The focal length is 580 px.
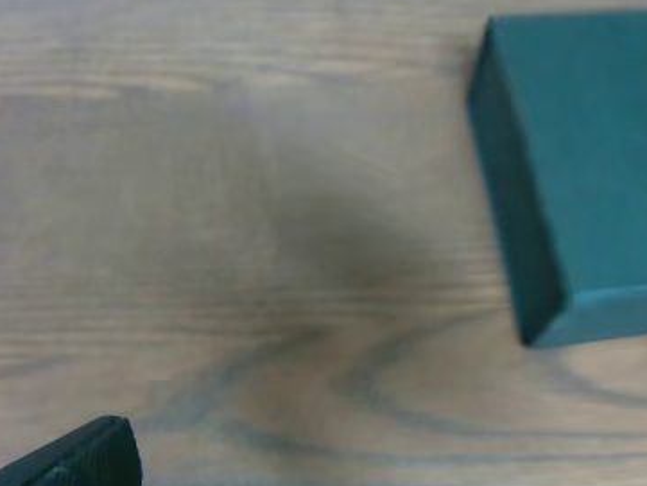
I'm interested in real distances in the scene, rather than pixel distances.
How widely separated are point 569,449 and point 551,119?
0.179m

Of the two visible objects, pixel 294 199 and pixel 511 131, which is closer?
pixel 511 131

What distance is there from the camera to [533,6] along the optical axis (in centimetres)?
44.5

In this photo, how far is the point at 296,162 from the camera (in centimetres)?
38.8

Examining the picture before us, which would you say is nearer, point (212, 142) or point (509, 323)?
point (509, 323)

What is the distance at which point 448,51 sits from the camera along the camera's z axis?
1.399 feet

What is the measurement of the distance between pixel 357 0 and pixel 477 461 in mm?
344

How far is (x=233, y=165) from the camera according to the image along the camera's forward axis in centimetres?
38.9

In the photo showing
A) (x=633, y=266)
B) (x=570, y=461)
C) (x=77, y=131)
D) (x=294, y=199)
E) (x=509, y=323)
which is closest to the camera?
(x=633, y=266)

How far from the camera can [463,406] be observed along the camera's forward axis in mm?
315

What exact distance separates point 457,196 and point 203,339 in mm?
179

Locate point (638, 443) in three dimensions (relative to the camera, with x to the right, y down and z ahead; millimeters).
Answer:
(174, 111, 300)

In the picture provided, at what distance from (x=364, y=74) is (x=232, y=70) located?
9.4cm

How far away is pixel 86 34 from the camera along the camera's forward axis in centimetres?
44.2

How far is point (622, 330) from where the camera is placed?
308 millimetres

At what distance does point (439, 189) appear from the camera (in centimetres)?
37.6

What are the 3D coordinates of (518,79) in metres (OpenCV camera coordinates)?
(0.108, -0.090, 0.309)

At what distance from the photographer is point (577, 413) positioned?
0.310 metres

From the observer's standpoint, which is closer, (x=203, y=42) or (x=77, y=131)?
(x=77, y=131)

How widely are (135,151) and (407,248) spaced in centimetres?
18.8

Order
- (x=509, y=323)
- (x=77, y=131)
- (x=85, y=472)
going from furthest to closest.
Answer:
(x=77, y=131) → (x=509, y=323) → (x=85, y=472)

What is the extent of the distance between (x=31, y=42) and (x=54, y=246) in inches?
6.63

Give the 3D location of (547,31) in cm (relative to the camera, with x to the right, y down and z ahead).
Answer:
(13.0, -12.3, 32.3)
